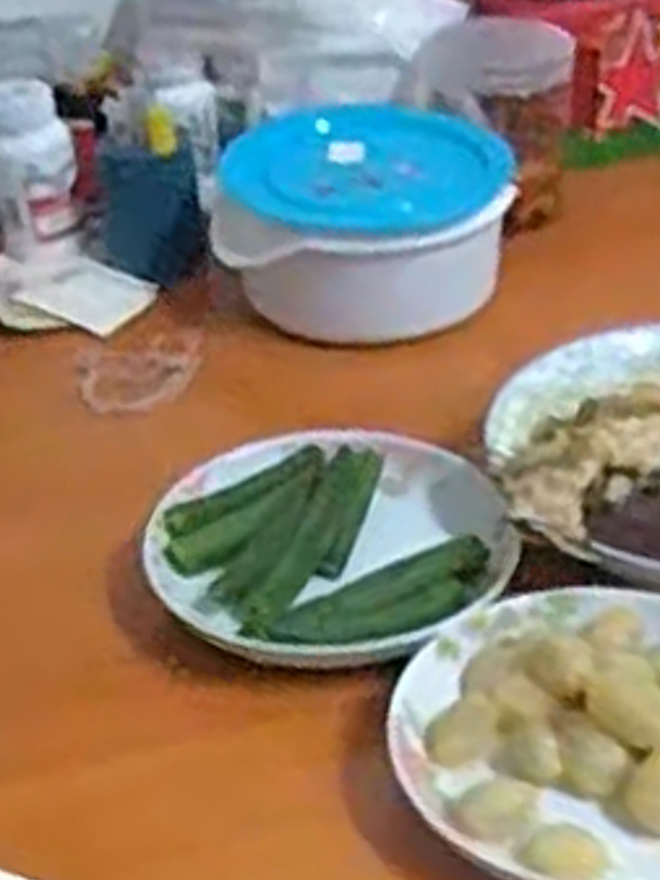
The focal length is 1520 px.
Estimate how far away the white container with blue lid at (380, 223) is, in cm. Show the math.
Edges: (210, 202), (514, 200)
True size: about 16.6 cm
Apparent size = sqrt((514 - 210)^2 + (202 - 200)^2) = 304 px
Distance from the camera = focal length * true size / apparent size = 1520 * 16.6 / 304 = 83.0 cm
